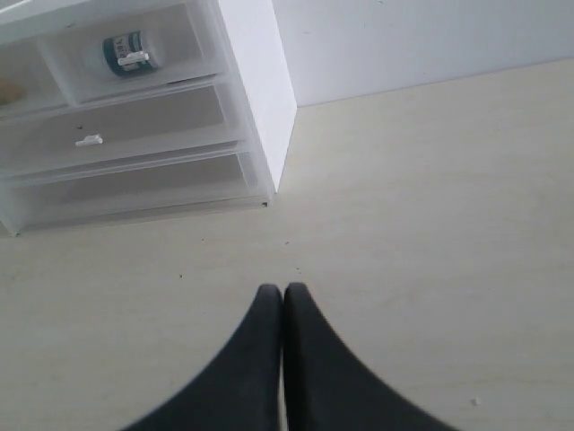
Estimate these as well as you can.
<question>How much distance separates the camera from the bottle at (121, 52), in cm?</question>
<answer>42.8 cm or so.</answer>
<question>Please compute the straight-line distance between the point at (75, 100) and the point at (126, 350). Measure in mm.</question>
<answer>~260 mm</answer>
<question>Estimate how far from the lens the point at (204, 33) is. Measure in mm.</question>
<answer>Somewhere near 405 mm.</answer>
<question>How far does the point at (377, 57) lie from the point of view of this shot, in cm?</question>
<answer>Approximately 64.2 cm.</answer>
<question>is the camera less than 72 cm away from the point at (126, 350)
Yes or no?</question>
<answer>yes</answer>
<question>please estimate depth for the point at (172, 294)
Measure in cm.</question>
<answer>About 40.7 cm.</answer>
